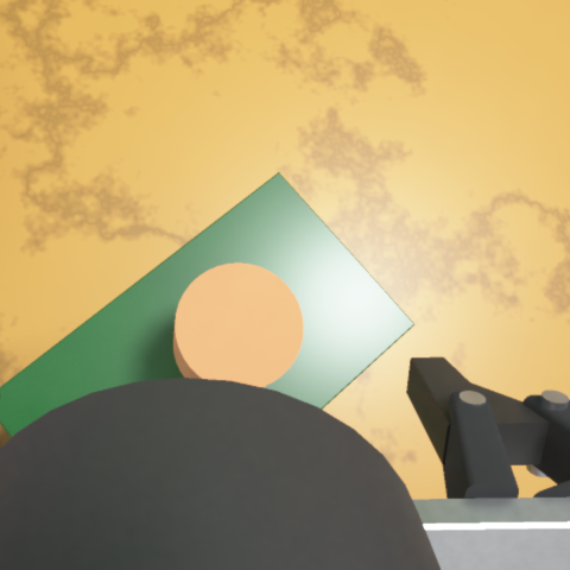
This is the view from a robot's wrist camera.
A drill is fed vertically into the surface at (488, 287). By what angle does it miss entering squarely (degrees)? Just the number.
0

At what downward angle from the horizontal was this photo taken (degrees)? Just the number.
72

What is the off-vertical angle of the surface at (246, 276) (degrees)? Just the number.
90

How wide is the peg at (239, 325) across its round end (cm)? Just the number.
3.3

